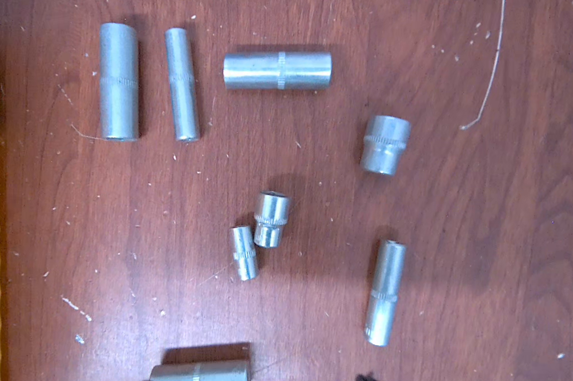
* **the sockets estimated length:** 4.7 cm
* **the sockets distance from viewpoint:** 14.6 cm
